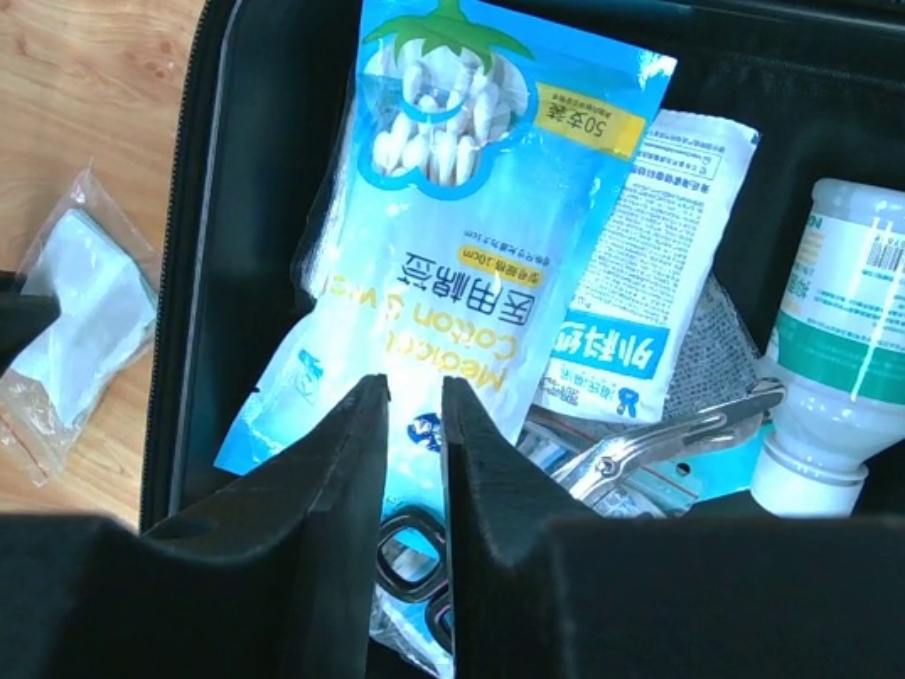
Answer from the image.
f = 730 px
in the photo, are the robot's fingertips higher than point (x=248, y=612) Yes.
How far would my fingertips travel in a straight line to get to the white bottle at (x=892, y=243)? 132 millimeters.
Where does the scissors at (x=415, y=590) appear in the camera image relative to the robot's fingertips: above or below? Below.
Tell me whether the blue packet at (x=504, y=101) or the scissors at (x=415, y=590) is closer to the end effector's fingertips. The blue packet.
